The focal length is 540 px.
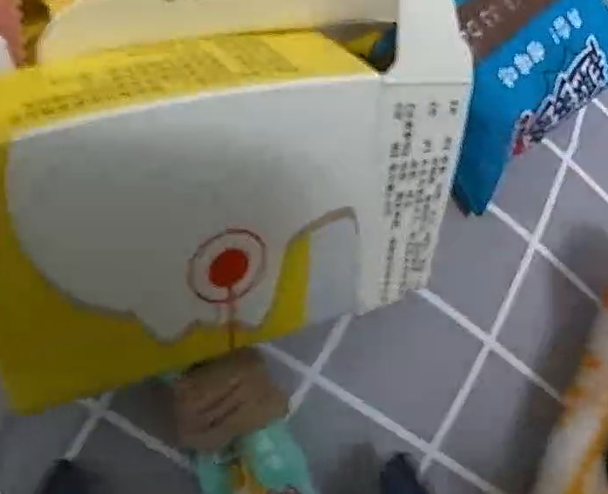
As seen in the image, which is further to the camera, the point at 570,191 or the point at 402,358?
the point at 570,191

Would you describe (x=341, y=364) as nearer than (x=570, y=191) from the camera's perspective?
Yes

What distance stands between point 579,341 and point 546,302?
0.054 feet

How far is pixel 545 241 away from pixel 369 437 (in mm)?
74

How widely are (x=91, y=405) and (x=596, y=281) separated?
142 millimetres

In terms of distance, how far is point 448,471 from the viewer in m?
0.123

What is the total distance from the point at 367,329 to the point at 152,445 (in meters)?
0.056

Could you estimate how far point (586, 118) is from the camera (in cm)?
15.6

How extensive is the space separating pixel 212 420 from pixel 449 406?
6.0cm

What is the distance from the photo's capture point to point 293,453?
107 millimetres

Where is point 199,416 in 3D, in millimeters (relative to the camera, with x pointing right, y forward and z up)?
(-21, 103, -34)

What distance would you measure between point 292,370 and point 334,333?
0.013m

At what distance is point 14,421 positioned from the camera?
101 mm

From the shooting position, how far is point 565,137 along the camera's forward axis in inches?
5.97

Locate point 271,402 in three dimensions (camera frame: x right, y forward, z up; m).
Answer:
(-0.006, 0.107, -0.032)

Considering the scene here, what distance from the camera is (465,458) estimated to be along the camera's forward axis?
12.4cm

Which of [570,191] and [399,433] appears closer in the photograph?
[399,433]

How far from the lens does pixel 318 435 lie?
0.117m

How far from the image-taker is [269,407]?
10.7cm

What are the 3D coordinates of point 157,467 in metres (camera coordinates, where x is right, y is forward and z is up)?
(-0.032, 0.107, -0.048)

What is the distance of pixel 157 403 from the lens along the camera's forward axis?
11.0cm
